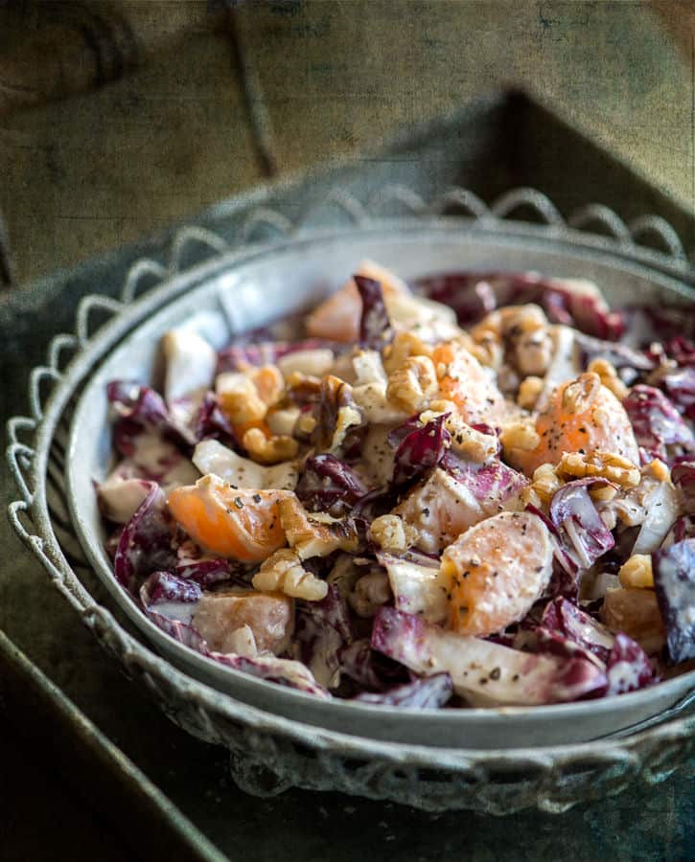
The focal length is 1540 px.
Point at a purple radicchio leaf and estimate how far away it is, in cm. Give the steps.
Position in the image: (483, 663)
Edge pixels: (372, 634), (604, 690)
Apparent size = √((604 - 372)² + (690 - 634)²) = 239 px
Actual size ≈ 6.3 cm
Depth = focal length × actual size / apparent size = 1540 × 6.3 / 239 = 40.6 cm
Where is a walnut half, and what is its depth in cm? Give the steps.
Position in the image: (599, 467)
Edge pixels: (560, 462), (639, 473)
Apparent size = √((639 - 560)² + (473 - 462)²) = 80 px
Actual size ≈ 2.3 cm
Depth = focal length × actual size / apparent size = 1540 × 2.3 / 80 = 44.3 cm
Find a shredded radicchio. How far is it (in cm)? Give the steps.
Position in the image: (521, 291)
Edge pixels: (416, 282), (621, 316)
Apparent size = √((621 - 416)² + (316 - 282)²) = 208 px
Actual size ≈ 7.8 cm
Depth = focal length × actual size / apparent size = 1540 × 7.8 / 208 = 57.8 cm
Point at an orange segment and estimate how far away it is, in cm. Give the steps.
Position in the image: (579, 425)
Edge pixels: (509, 453), (624, 409)
Apparent size = √((624 - 509)² + (453 - 409)²) = 123 px
Actual size ≈ 3.7 cm
Depth = focal length × actual size / apparent size = 1540 × 3.7 / 123 = 46.3 cm
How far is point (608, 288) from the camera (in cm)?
58.2
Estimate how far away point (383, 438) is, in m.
0.464
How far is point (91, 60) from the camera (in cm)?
58.6
